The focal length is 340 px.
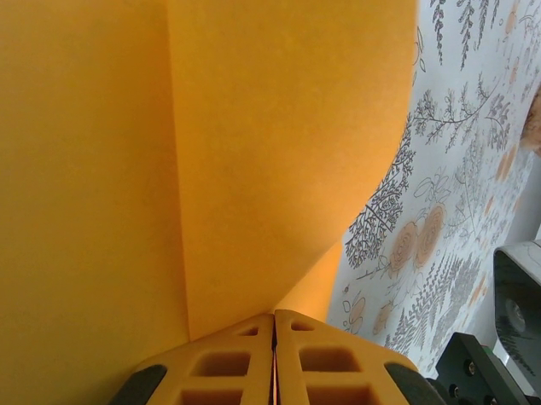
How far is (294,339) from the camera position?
0.07m

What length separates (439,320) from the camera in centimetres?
30.8

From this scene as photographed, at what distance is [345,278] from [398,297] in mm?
77

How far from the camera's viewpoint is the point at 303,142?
8.5 cm

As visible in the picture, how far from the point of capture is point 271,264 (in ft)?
0.29

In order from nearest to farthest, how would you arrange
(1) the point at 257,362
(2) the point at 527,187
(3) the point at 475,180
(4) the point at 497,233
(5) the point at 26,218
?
1. (5) the point at 26,218
2. (1) the point at 257,362
3. (3) the point at 475,180
4. (4) the point at 497,233
5. (2) the point at 527,187

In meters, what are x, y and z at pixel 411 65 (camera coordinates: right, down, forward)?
(0.048, -0.047, 0.115)

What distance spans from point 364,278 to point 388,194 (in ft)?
0.12

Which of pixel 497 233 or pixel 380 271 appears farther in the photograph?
pixel 497 233

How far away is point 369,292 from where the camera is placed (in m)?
0.15

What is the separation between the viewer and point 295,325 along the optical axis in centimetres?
8.2

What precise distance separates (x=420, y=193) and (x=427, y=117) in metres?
0.04

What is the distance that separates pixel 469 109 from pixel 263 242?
0.524 feet

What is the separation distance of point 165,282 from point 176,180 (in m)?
0.02

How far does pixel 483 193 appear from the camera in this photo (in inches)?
11.15

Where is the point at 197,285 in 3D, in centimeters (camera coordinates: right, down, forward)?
(-1.6, 1.8, 7.1)

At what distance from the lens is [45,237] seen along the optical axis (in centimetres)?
4.6

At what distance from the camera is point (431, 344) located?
31.6 centimetres

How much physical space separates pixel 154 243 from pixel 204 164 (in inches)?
0.68

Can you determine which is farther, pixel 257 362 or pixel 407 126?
pixel 407 126

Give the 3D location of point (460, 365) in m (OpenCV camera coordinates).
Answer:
(0.080, 0.069, 0.141)

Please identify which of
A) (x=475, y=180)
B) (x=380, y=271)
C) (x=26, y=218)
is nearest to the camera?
(x=26, y=218)

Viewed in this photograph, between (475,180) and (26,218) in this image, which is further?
(475,180)
